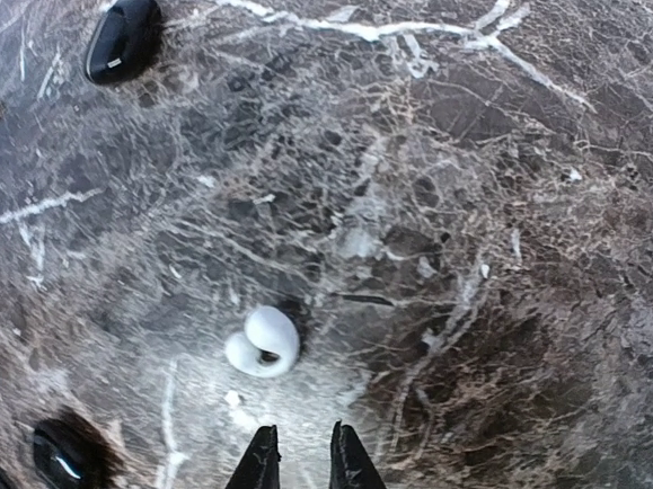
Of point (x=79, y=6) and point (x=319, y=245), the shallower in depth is point (x=319, y=245).
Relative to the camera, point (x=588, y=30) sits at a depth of 10.9 cm.
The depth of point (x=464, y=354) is 11.5 cm.
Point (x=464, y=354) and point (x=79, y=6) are 33.8 cm apart.
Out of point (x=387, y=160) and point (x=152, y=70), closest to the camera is point (x=387, y=160).
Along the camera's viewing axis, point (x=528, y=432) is 10.4 cm out.
